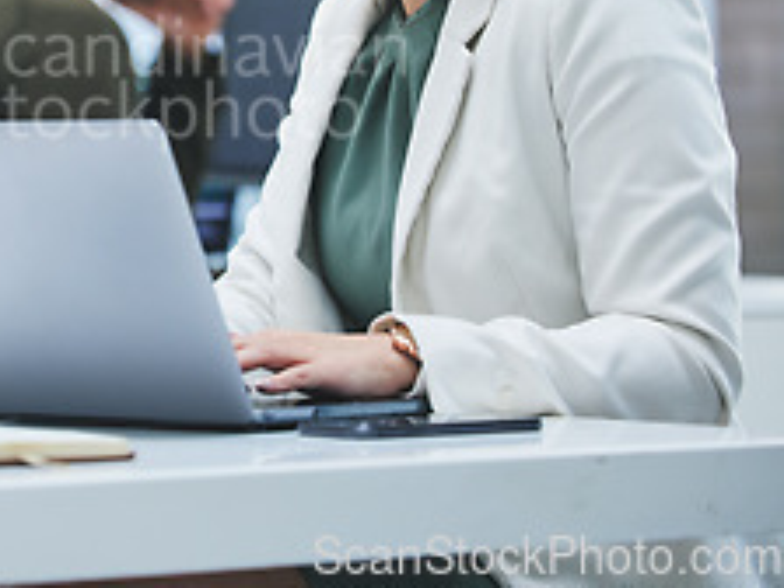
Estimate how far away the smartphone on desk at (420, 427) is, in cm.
239.8
